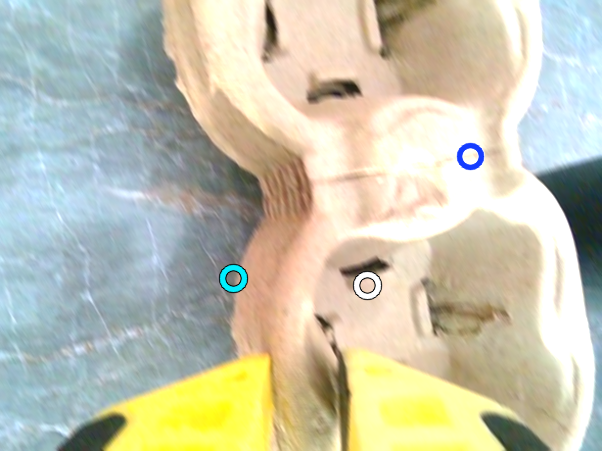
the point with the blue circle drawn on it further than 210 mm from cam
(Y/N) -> N
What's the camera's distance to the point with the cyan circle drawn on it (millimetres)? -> 157
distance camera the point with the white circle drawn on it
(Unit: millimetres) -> 129
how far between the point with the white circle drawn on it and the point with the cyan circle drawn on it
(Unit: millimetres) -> 55
